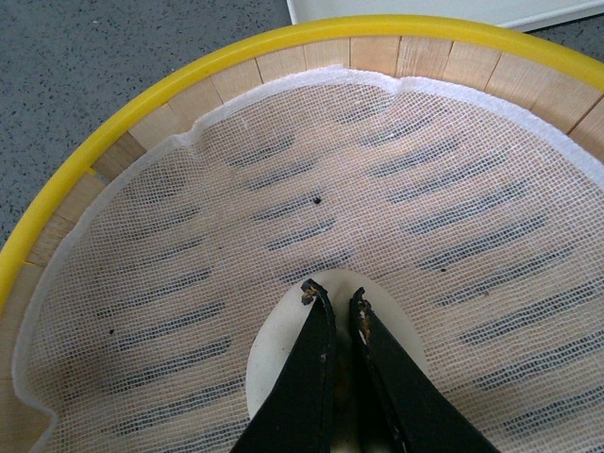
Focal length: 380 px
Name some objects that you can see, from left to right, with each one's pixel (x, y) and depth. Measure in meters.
white mesh steamer cloth: [478, 216], 0.134 m
round bamboo steamer basket: [563, 87], 0.115 m

